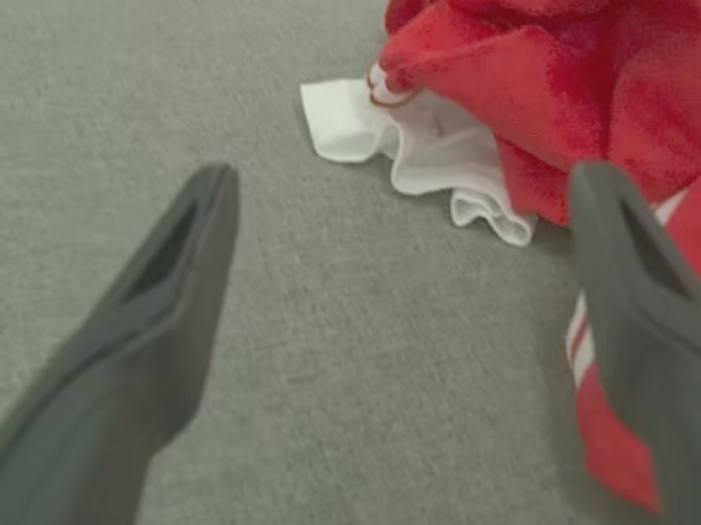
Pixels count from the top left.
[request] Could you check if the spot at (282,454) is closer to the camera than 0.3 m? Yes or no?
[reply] yes
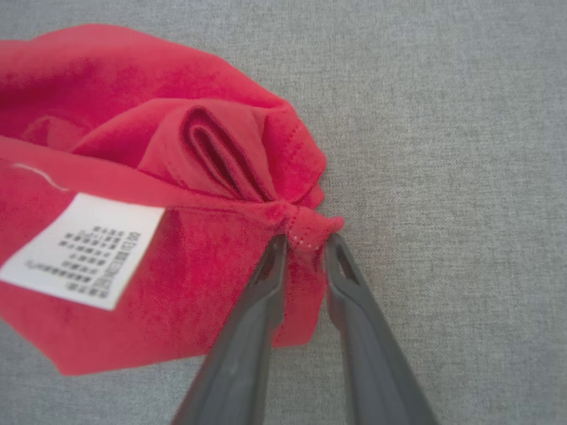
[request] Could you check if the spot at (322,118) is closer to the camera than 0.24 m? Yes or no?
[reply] yes
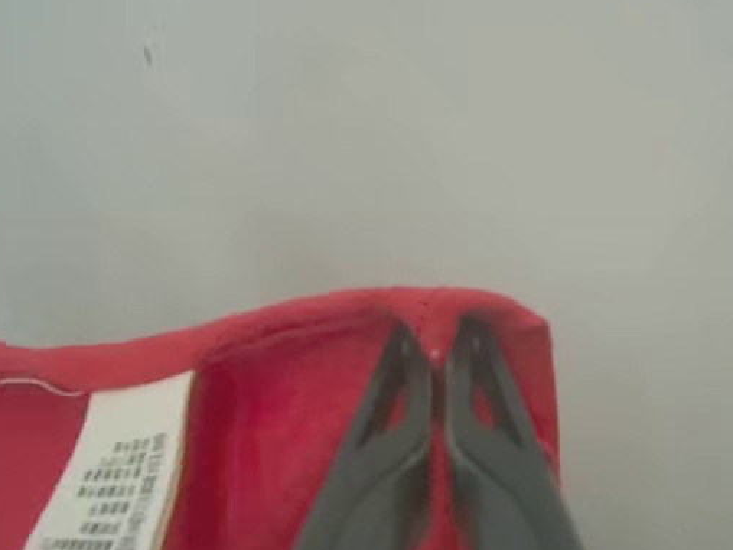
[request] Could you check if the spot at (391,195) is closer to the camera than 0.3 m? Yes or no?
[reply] no
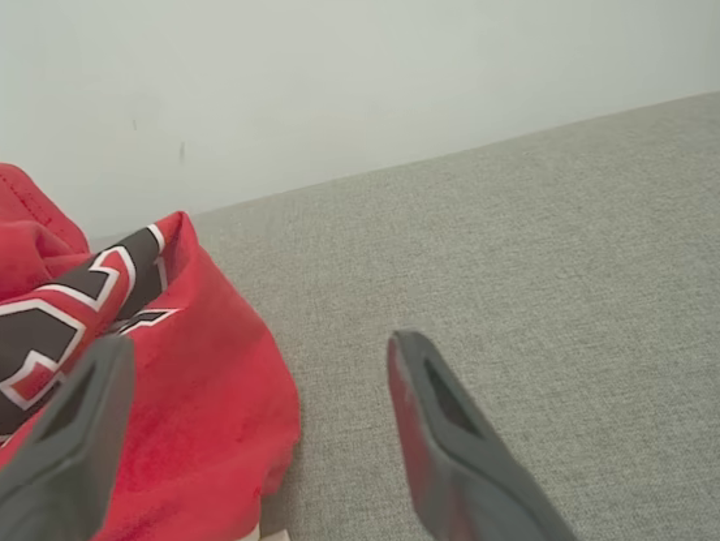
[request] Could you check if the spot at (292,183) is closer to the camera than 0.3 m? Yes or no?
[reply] no
